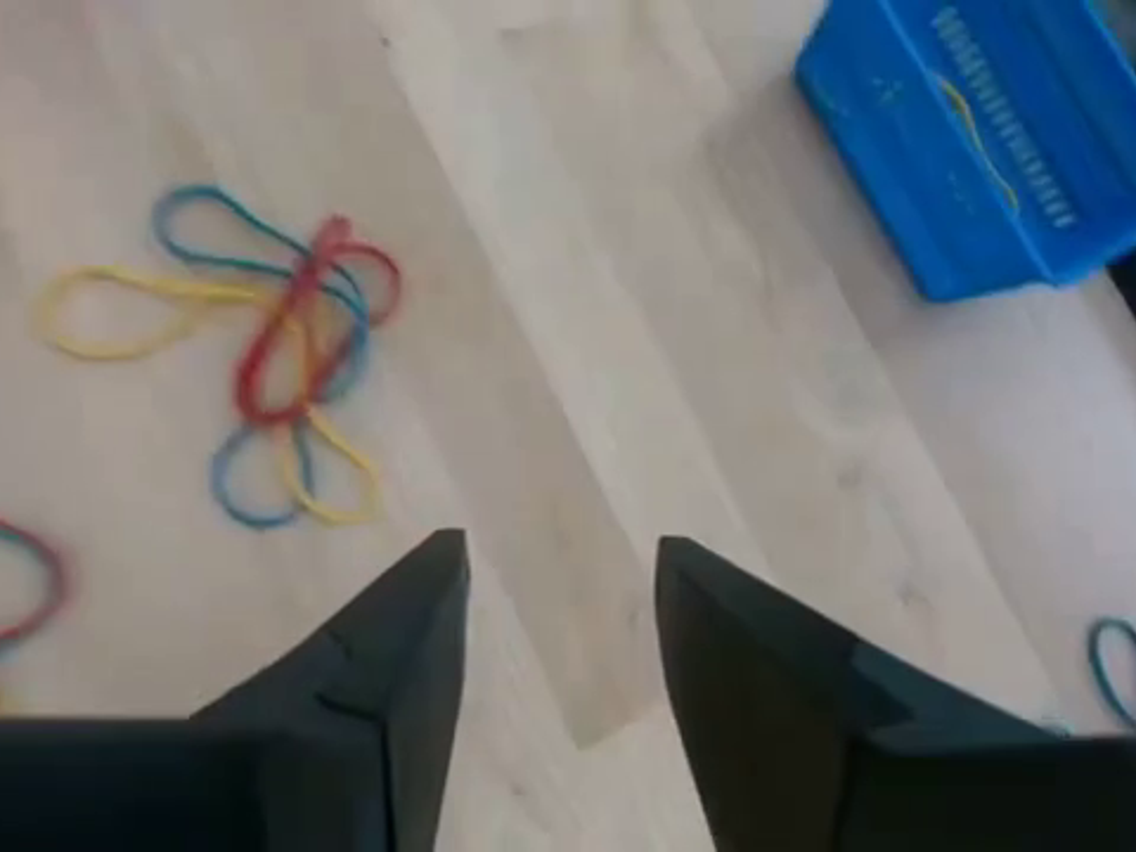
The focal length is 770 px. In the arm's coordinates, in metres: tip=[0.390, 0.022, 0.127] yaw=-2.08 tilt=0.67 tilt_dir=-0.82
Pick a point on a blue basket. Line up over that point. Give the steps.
Blue basket: at (1051, 223)
Going straight down, the gripper lands at: (427, 606)
Offset right in the image ≈ 0.287 m
Offset up in the image ≈ 0.176 m
Image right, in the arm's axes = (cos(yaw), sin(yaw)) = (cos(-2.08), sin(-2.08)) = (-0.487, -0.873)
Image up, in the arm's axes = (-sin(yaw), cos(yaw)) = (0.873, -0.487)
Move = offset right × image right + offset up × image up = 0.287 × (-0.487, -0.873) + 0.176 × (0.873, -0.487) = (0.014, -0.336) m
Target = tip + move = (0.390, 0.022) + (0.014, -0.336) = (0.404, -0.314) m
Distance to move = √(0.014² + (-0.336)²) = 0.336 m
Lined up to begin with (within 0.02 m)? 0.336 ≥ 0.02, so no
